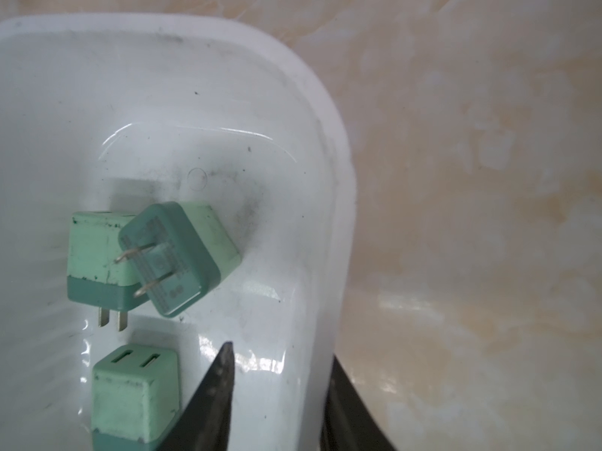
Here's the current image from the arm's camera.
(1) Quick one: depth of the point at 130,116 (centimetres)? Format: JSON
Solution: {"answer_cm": 11.8}
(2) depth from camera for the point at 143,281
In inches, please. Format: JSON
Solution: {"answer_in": 3.7}
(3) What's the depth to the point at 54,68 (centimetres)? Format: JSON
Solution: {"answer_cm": 8.1}
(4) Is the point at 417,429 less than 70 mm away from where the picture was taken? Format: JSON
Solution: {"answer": false}
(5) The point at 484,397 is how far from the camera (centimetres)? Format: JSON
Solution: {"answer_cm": 13.2}
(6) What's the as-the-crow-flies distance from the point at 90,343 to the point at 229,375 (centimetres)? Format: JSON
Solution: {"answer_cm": 11.6}
